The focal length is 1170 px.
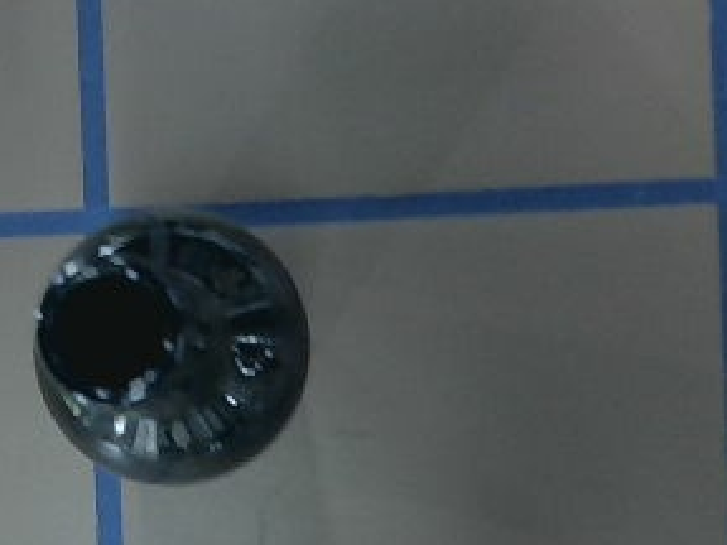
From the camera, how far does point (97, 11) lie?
45.7 centimetres

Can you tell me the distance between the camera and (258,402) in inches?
11.89

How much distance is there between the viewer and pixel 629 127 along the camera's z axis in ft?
1.535

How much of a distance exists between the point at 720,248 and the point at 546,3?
11.4 centimetres

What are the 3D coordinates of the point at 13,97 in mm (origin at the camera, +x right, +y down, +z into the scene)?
(-136, -69, 452)

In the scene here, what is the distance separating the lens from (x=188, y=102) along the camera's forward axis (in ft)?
1.498

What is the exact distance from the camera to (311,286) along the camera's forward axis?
0.453 metres

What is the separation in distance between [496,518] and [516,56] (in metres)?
0.176

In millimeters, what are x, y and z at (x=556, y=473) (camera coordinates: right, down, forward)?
(73, 77, 453)

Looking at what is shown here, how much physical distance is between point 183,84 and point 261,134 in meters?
0.036

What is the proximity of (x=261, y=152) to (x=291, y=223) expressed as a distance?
3.0cm

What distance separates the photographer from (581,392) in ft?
1.499

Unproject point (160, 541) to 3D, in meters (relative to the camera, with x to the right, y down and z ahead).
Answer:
(-0.078, 0.104, 0.439)

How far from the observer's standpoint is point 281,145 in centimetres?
45.8

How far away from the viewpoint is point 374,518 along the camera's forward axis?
1.464 ft

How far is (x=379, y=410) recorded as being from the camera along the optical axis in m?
0.451

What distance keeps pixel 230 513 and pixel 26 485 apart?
8.1cm

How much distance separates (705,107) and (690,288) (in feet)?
0.226
